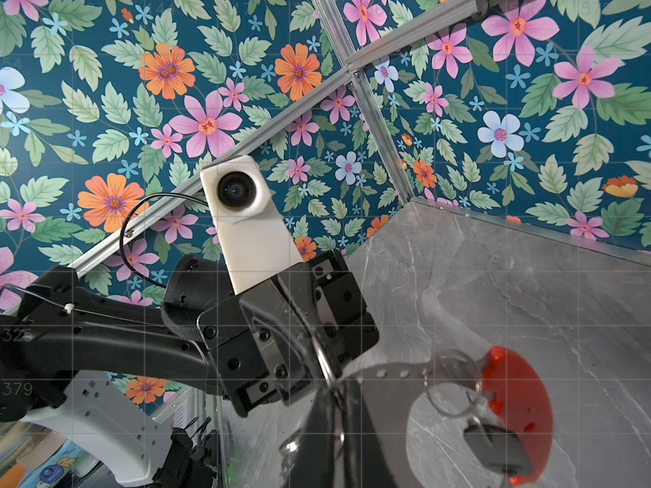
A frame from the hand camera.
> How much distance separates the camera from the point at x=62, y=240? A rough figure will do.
0.60 meters
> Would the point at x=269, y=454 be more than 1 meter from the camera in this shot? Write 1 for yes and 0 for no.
0
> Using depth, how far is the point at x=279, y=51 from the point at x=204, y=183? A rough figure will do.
0.63 meters
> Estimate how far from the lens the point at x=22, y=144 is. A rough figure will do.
0.53 meters
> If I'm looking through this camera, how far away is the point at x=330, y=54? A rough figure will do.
0.69 meters
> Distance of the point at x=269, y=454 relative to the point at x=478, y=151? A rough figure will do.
0.68 meters
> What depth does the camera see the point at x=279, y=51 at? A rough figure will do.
0.64 meters
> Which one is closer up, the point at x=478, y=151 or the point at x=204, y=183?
the point at x=204, y=183
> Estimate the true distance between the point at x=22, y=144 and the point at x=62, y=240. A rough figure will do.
0.18 meters
